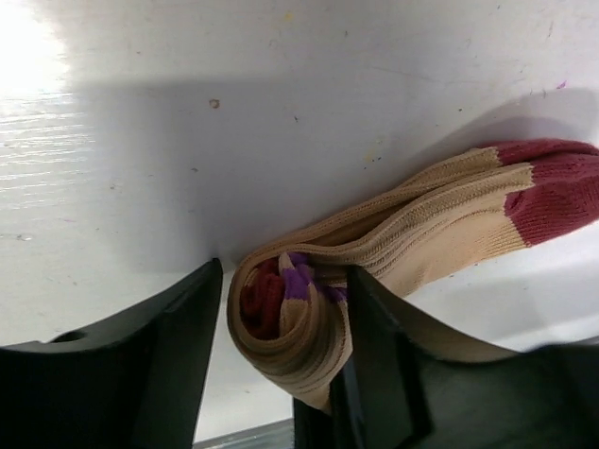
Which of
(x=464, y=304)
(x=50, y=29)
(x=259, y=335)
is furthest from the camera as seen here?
(x=464, y=304)

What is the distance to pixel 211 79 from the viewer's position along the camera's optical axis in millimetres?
98

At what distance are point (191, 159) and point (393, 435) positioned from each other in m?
0.091

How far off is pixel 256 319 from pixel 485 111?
11.2 centimetres

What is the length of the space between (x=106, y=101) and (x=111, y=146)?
1.4 cm

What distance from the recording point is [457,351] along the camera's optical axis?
0.065 meters

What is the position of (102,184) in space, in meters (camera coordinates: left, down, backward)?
(0.060, -0.012, -0.111)

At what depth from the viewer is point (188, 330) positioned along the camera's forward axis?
0.105 meters

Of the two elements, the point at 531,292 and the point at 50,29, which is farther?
the point at 531,292

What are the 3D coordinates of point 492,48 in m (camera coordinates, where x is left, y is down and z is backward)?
(-0.060, -0.055, -0.115)

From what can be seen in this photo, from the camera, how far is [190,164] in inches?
4.50

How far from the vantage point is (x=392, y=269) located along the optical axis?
154 millimetres

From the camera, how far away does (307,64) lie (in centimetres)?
10.2

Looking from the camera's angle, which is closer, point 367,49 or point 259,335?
point 367,49

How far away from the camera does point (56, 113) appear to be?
94 mm

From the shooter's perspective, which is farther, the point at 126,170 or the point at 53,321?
the point at 53,321

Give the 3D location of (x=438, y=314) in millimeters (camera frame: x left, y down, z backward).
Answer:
(-92, 59, -243)

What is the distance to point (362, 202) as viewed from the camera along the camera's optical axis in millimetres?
147

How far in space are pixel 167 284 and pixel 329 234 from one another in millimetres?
69

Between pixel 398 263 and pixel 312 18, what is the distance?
98 mm

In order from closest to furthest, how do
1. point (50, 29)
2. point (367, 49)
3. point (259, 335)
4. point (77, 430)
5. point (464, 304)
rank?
1. point (77, 430)
2. point (50, 29)
3. point (367, 49)
4. point (259, 335)
5. point (464, 304)

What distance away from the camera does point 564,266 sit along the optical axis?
0.798 ft

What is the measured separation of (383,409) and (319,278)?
0.217ft
